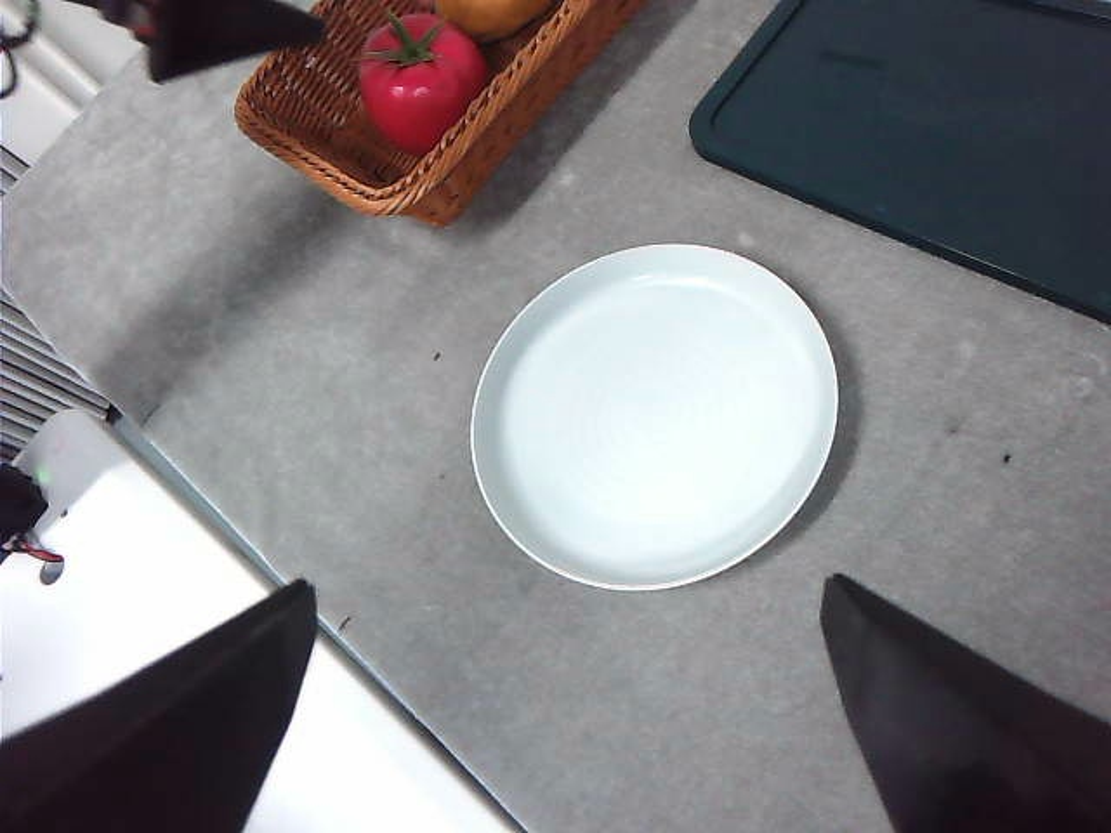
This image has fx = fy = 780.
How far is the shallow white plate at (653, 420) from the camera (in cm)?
39.4
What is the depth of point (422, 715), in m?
0.382
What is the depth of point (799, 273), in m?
0.404
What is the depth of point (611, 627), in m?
0.367
